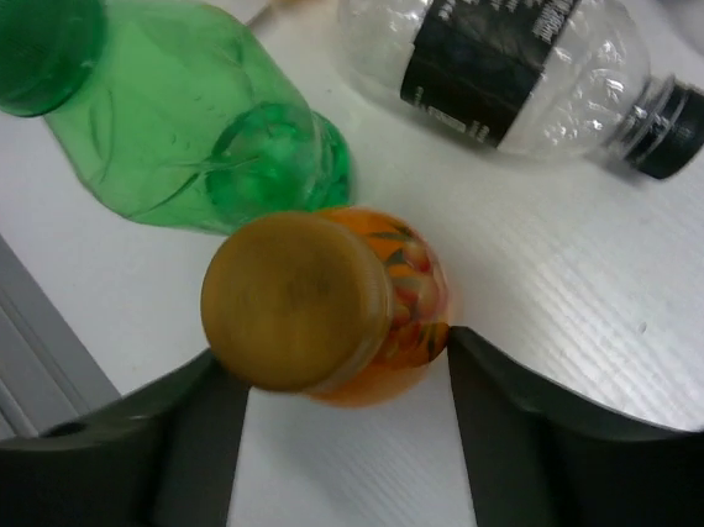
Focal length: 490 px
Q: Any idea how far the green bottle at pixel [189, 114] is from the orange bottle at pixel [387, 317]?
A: 2.6 in
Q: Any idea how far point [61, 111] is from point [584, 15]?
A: 5.9 in
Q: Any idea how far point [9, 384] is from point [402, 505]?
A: 8.7 in
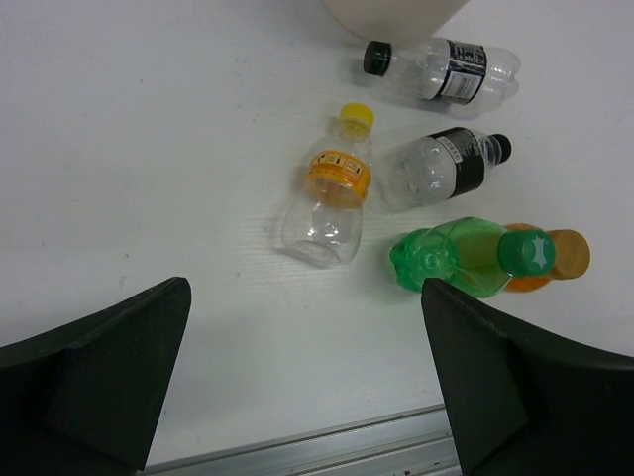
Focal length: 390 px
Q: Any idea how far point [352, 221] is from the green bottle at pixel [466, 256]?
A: 3.8 in
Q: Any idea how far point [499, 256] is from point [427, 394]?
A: 7.3 in
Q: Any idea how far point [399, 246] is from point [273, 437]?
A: 8.0 in
